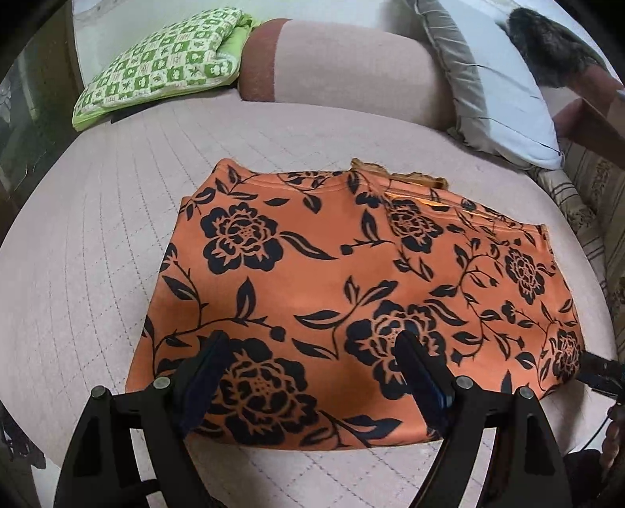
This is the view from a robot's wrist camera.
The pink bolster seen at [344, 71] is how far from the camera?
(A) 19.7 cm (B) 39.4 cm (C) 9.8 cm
B
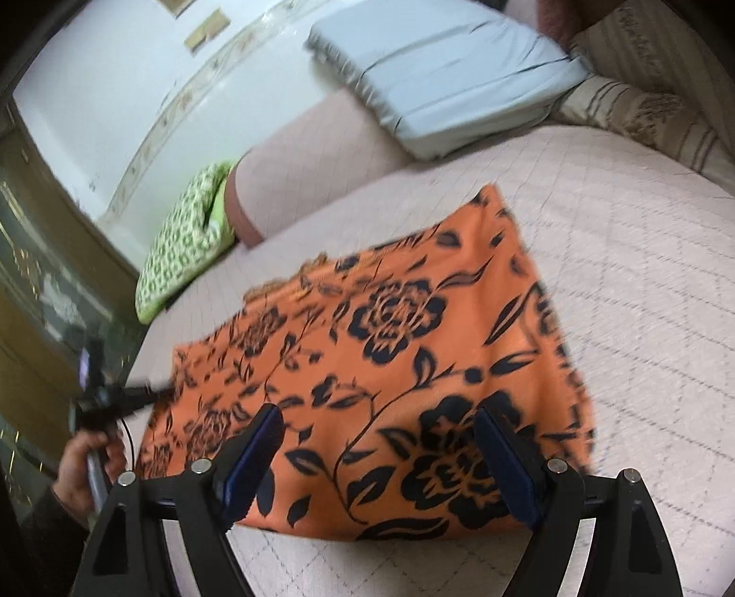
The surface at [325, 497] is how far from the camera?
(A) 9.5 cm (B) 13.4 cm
B
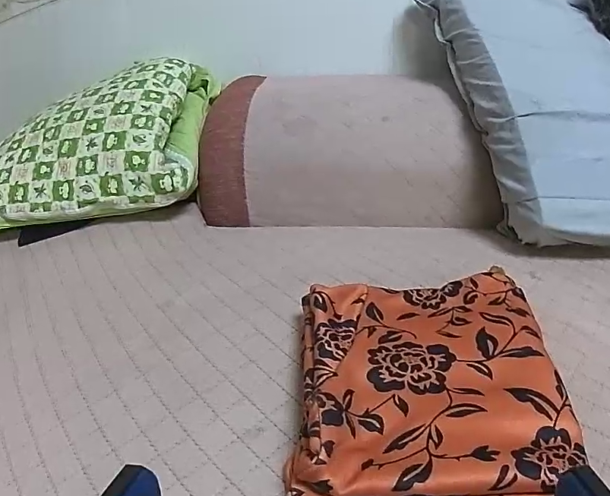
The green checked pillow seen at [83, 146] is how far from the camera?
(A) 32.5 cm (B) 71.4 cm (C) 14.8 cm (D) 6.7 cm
B
